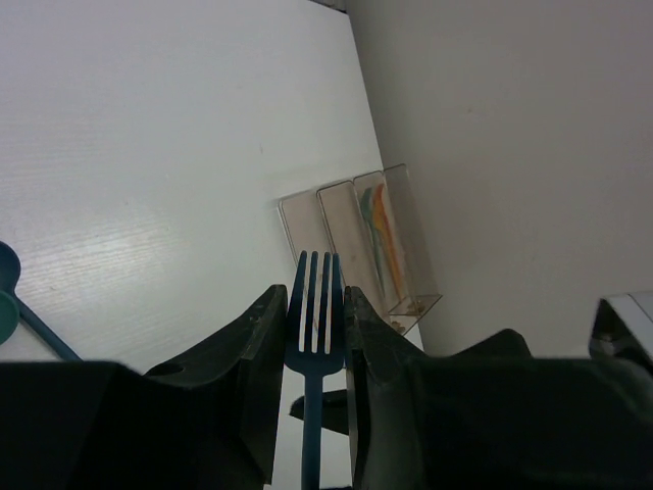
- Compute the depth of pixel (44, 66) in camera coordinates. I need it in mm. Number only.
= 303
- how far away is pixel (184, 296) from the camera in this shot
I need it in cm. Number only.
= 37
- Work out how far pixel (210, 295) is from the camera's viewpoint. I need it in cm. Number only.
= 40
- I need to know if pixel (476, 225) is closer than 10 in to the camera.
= No.
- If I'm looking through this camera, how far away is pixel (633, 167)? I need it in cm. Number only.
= 53
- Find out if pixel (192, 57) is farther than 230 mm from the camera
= Yes.
